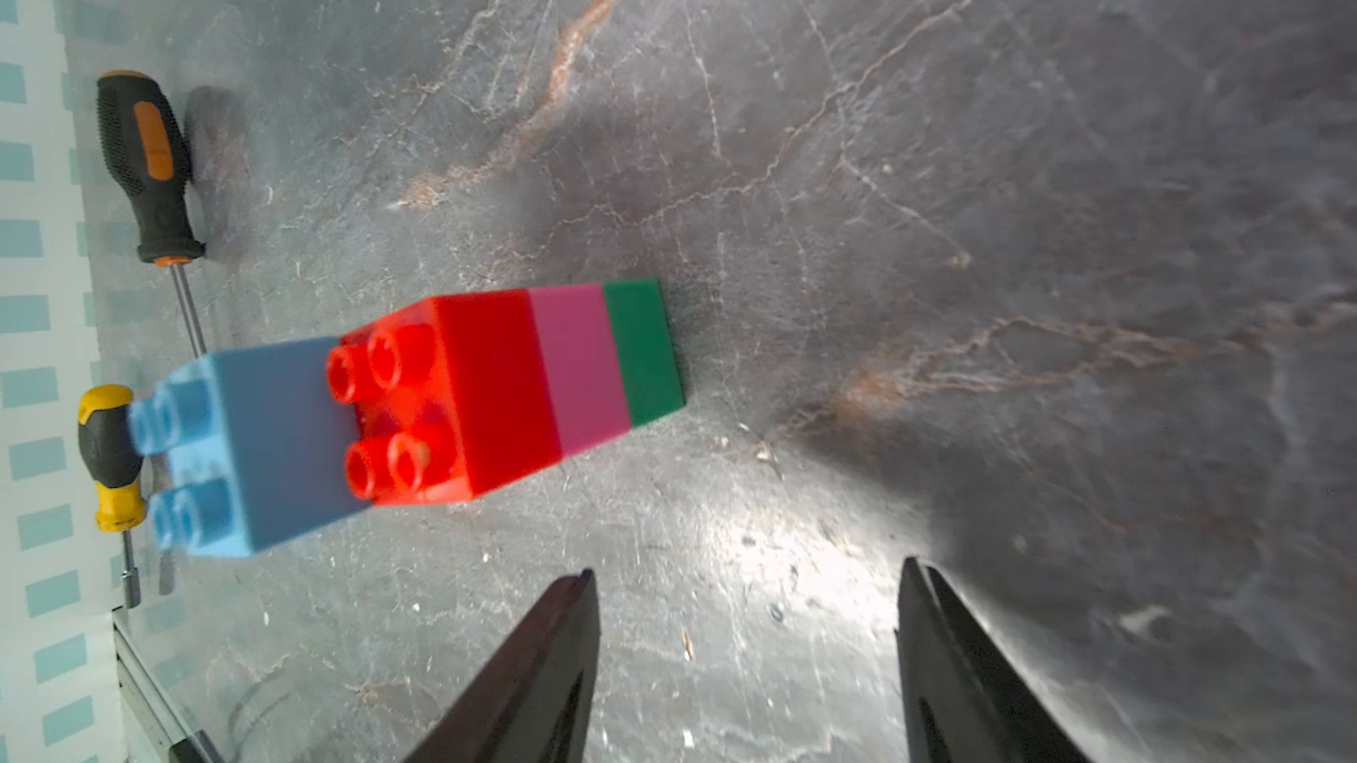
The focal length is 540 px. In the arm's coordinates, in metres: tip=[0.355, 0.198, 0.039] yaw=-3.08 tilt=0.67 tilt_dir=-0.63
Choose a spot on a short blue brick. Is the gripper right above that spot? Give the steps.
Short blue brick: pixel (250, 430)
Spot straight below the gripper: (829, 558)
Offset right in the picture: about -0.073 m
Offset up in the picture: about 0.032 m
Picture right, in the arm's axes = (cos(yaw), sin(yaw)) = (cos(-3.08), sin(-3.08)) = (-0.998, -0.062)
Picture up, in the arm's axes = (-sin(yaw), cos(yaw)) = (0.062, -0.998)
Move = offset right * picture right + offset up * picture up = -0.073 * (-0.998, -0.062) + 0.032 * (0.062, -0.998) = (0.075, -0.027) m
Target = tip + move = (0.355, 0.198) + (0.075, -0.027) = (0.430, 0.171) m
Length of the move = sqrt(0.075^2 + (-0.027)^2) = 0.080 m
Lined up (within 0.02 m)? 0.080 >= 0.02, so no
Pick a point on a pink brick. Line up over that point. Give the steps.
Pink brick: pixel (584, 382)
Spot straight below the gripper: (829, 558)
Offset right in the picture: about -0.041 m
Offset up in the picture: about 0.037 m
Picture right, in the arm's axes = (cos(yaw), sin(yaw)) = (cos(-3.08), sin(-3.08)) = (-0.998, -0.062)
Picture up, in the arm's axes = (-sin(yaw), cos(yaw)) = (0.062, -0.998)
Move = offset right * picture right + offset up * picture up = -0.041 * (-0.998, -0.062) + 0.037 * (0.062, -0.998) = (0.043, -0.034) m
Target = tip + move = (0.355, 0.198) + (0.043, -0.034) = (0.398, 0.164) m
Length of the move = sqrt(0.043^2 + (-0.034)^2) = 0.055 m
Lined up already (within 0.02 m)? 0.055 >= 0.02, so no
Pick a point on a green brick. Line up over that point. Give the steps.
Green brick: pixel (649, 372)
Spot straight below the gripper: (829, 558)
Offset right in the picture: about -0.040 m
Offset up in the picture: about 0.036 m
Picture right, in the arm's axes = (cos(yaw), sin(yaw)) = (cos(-3.08), sin(-3.08)) = (-0.998, -0.062)
Picture up, in the arm's axes = (-sin(yaw), cos(yaw)) = (0.062, -0.998)
Move = offset right * picture right + offset up * picture up = -0.040 * (-0.998, -0.062) + 0.036 * (0.062, -0.998) = (0.042, -0.033) m
Target = tip + move = (0.355, 0.198) + (0.042, -0.033) = (0.397, 0.165) m
Length of the move = sqrt(0.042^2 + (-0.033)^2) = 0.053 m
Lined up already (within 0.02 m)? 0.053 >= 0.02, so no
